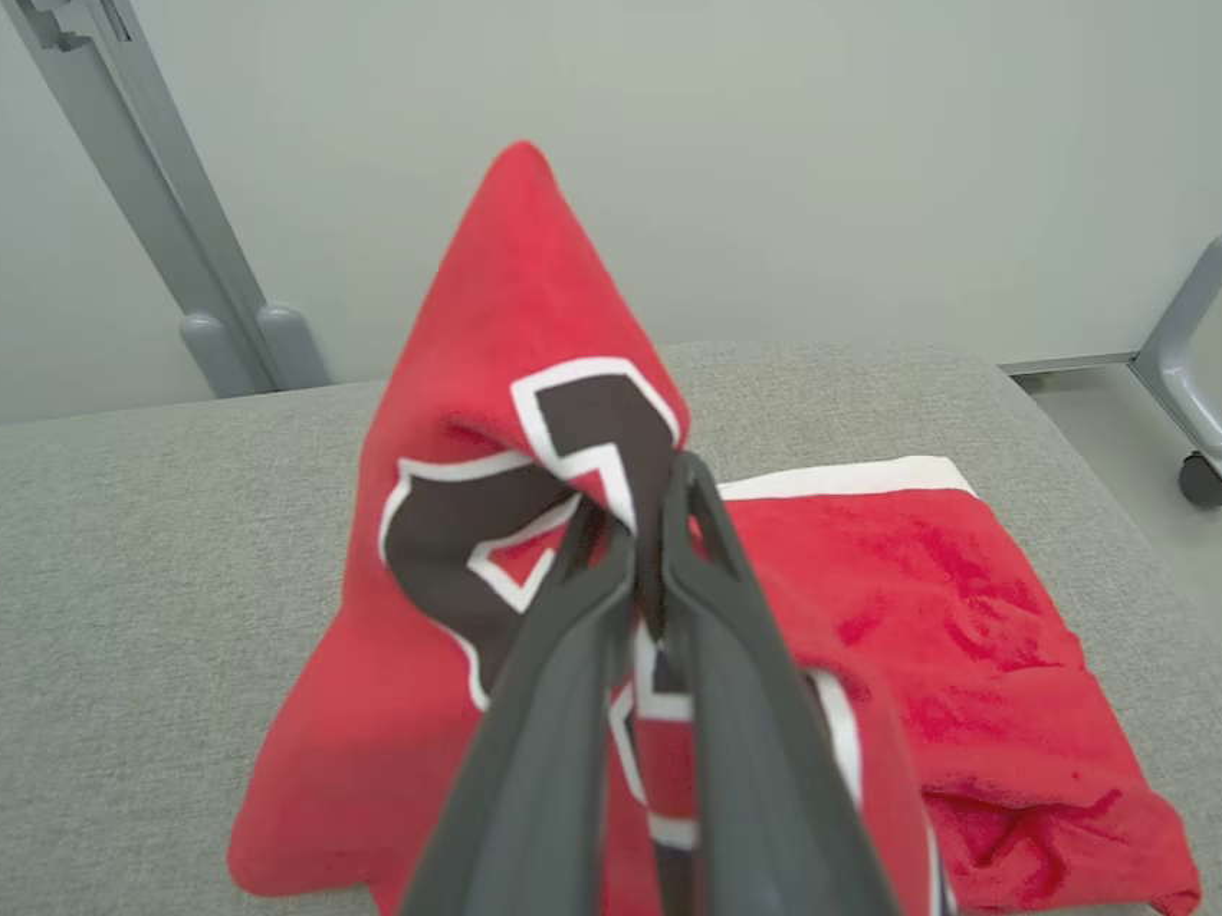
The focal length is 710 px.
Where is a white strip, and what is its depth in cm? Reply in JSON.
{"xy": [906, 473], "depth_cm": 30.5}
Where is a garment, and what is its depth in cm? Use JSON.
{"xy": [529, 419], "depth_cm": 9.1}
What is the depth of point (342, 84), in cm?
51.5
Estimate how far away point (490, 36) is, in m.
0.504
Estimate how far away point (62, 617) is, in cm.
28.0
